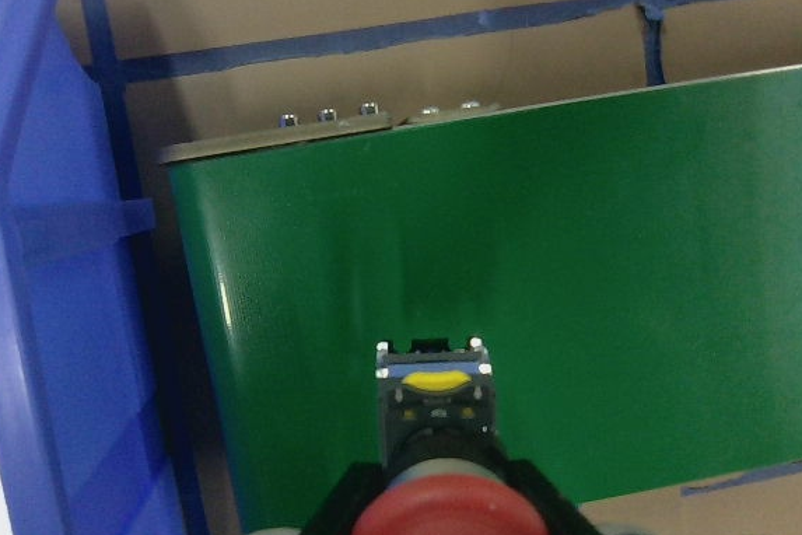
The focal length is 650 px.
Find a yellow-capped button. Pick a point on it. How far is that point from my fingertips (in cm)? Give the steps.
Where the fingertips would meet: at (437, 497), depth ≈ 16.0 cm
Yellow-capped button: at (428, 381), depth ≈ 16.1 cm
Forward = object depth − fingertip depth = 16.1 − 16.0 = 0.1 cm
Right of the fingertips ≈ -0.2 cm
Down from the fingertips ≈ -2.8 cm
Distance = √(forward² + right² + down²) = √(0.1² + (-0.2)² + (-2.8)²) = 2.8 cm
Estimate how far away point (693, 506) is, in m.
0.33
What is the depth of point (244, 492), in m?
0.23
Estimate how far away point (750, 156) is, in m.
0.24
